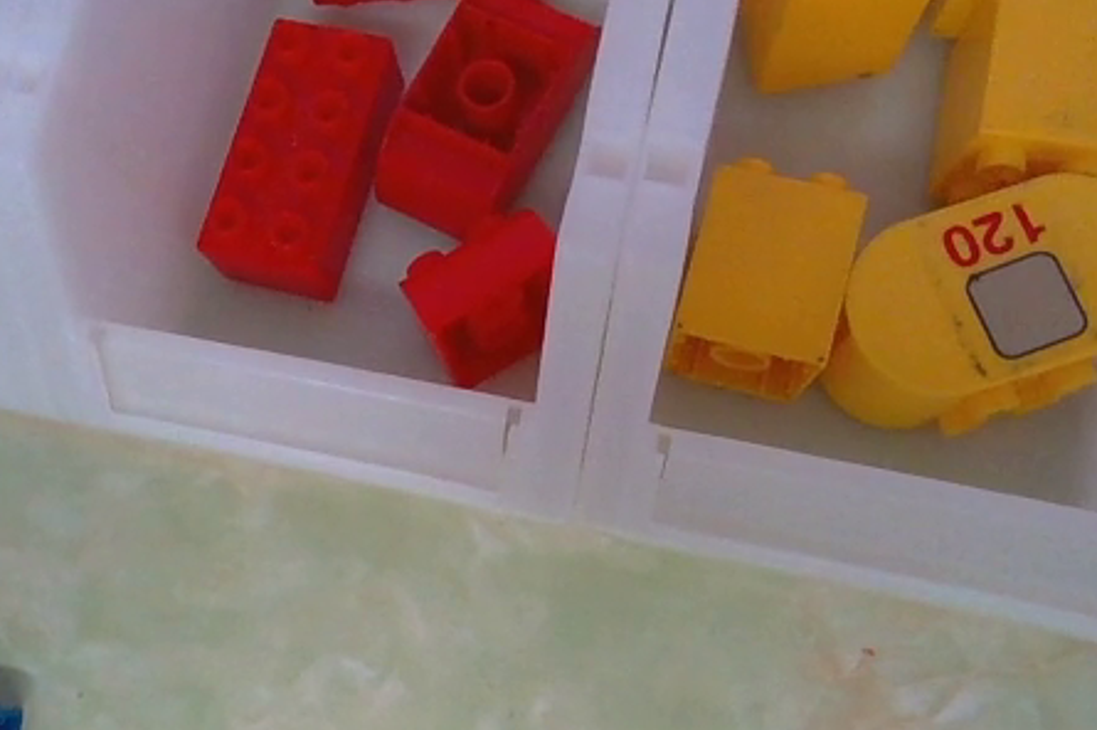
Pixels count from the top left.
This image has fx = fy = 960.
Which side of the small red rectangular plastic brick at (292, 193) would I tap, right or left as seen in the image, to move it closer to the red two-stud lego at (477, 297)?
=> left
After rotating the frame by 180°, which direction from the red two-stud lego at (477, 297), left or right, would you look to find the small red rectangular plastic brick at (292, 193)?
=> right
